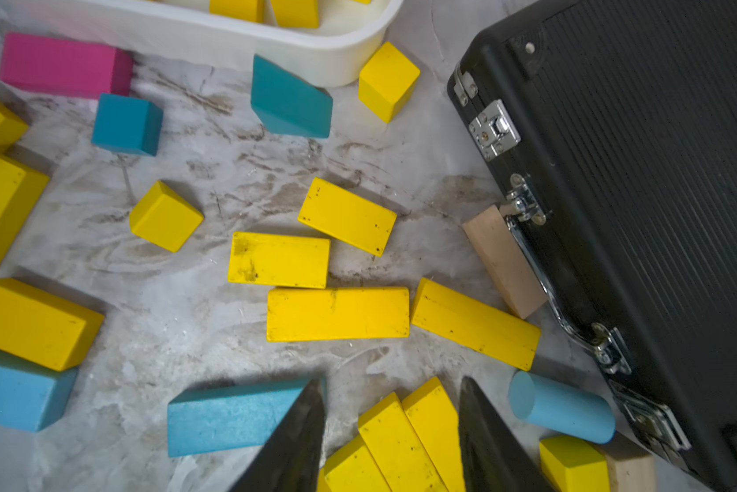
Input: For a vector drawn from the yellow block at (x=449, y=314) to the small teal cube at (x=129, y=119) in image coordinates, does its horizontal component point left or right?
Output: left
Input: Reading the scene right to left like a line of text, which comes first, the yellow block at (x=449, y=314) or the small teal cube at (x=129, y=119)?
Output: the yellow block
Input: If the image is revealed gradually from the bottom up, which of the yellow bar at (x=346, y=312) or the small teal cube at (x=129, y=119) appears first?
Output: the yellow bar
